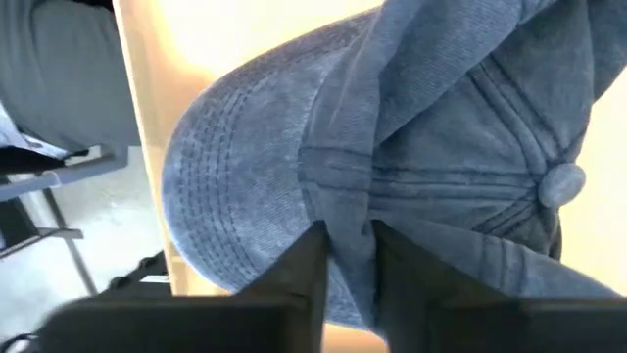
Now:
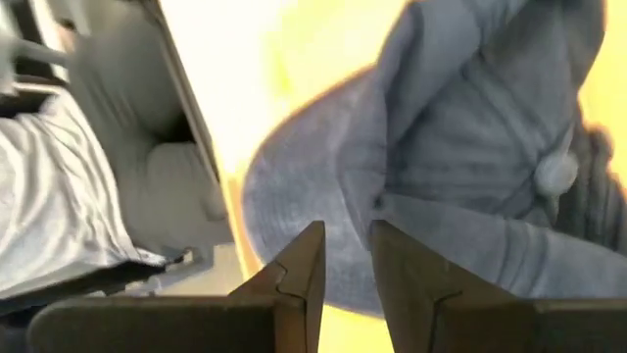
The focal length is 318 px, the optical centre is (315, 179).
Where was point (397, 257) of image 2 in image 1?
on the gripper
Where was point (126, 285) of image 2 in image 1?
[11, 177]
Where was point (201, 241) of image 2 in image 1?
[113, 138]
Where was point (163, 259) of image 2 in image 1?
[62, 152]
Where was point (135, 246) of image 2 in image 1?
[22, 133]
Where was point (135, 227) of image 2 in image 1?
[21, 109]
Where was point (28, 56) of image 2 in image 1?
out of view
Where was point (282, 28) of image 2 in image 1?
out of view
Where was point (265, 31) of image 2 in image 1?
out of view
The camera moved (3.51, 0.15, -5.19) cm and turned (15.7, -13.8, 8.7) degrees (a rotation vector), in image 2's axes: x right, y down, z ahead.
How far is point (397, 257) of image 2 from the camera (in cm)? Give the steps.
In image 1: it moves with the camera, so can't triangulate
Depth by eye: about 7.7 cm
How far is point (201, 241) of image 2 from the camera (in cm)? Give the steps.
In image 1: (113, 138)
Lens distortion: small
With the camera's turn undone = (113, 138) rotated by (-15.7, 13.8, -8.7) degrees = (209, 248)
Shift in x = 209 - 201 = 8 px, too small to triangulate
Depth by eye: about 61.8 cm
